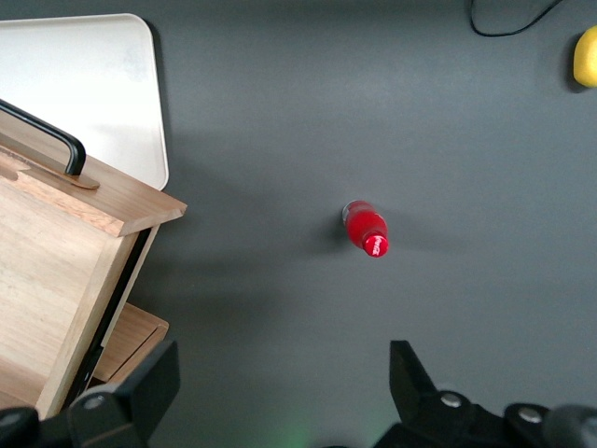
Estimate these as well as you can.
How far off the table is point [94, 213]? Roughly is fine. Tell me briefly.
It's 0.30 metres up.
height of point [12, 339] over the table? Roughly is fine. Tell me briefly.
It's 0.22 metres up.
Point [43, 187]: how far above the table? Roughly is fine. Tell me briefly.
It's 0.30 metres up.
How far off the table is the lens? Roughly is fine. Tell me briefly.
It's 0.58 metres up.
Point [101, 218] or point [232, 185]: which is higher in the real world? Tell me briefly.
It's point [101, 218].
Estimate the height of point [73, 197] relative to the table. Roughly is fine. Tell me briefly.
Its height is 0.30 metres.
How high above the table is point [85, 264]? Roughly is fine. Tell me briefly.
It's 0.22 metres up.
